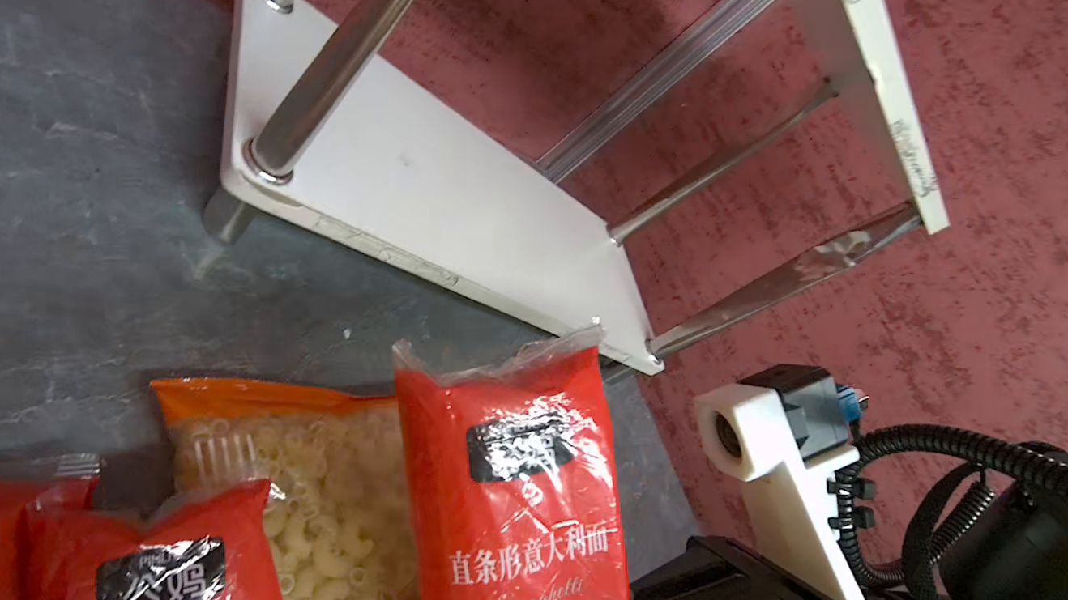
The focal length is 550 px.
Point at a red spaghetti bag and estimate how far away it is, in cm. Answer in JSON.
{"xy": [510, 453], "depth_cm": 20.1}
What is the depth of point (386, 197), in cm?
38.6
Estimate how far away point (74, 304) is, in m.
0.27
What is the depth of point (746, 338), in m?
0.70
